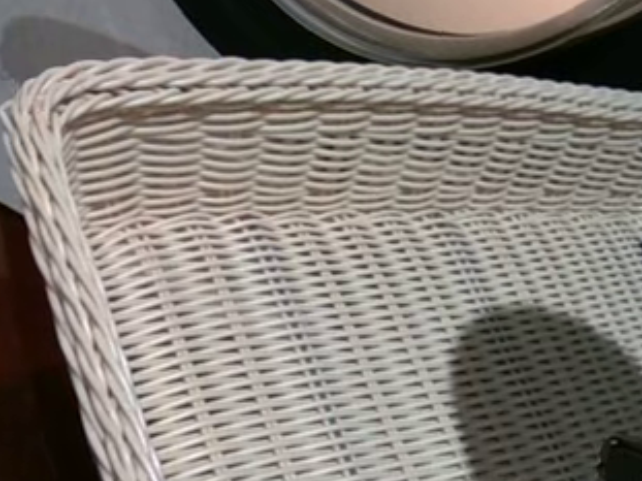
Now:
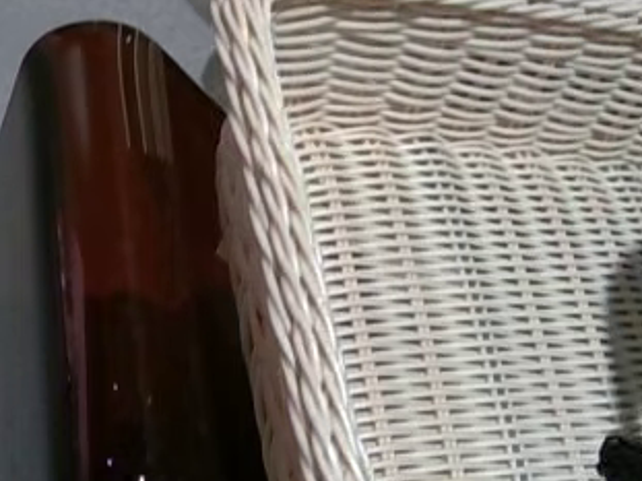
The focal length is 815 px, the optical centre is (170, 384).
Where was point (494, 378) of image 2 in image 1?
[335, 434]
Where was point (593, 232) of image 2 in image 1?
[414, 280]
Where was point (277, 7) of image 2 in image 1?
[72, 126]
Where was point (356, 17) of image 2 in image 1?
[151, 123]
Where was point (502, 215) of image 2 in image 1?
[326, 278]
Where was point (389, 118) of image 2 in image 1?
[206, 204]
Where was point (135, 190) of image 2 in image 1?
out of view
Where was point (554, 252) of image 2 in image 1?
[379, 305]
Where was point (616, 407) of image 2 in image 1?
[454, 442]
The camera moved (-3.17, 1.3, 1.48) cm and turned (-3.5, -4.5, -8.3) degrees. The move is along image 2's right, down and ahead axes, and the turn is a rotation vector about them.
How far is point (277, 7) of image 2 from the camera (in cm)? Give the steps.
Match in image 1: (72, 126)
Lens distortion: small
With the camera's turn undone = (72, 126) rotated by (3.5, 4.5, 8.3) degrees = (177, 64)
Disparity in x = 177 - 277 = -100 px
Pixels from centre = 177 - 170 = 7 px
Depth = (focal length * move right - pixels from centre * move ahead) / disparity = (815 * (-3.17) - 7 * 1.48) / (-100) = (-2583.55 - 10.36) / (-100) = -2593.91 / (-100) = 25.9 cm
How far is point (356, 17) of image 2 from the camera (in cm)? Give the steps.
Match in image 1: (151, 123)
Lens distortion: small
With the camera's turn undone = (151, 123) rotated by (3.5, 4.5, 8.3) degrees = (258, 71)
Disparity in x = 258 - 356 = -98 px
Pixels from centre = 258 - 170 = 88 px
Depth = (focal length * move right - pixels from centre * move ahead) / disparity = (815 * (-3.17) - 88 * 1.48) / (-98) = (-2583.55 - 130.24) / (-98) = -2713.79 / (-98) = 27.7 cm
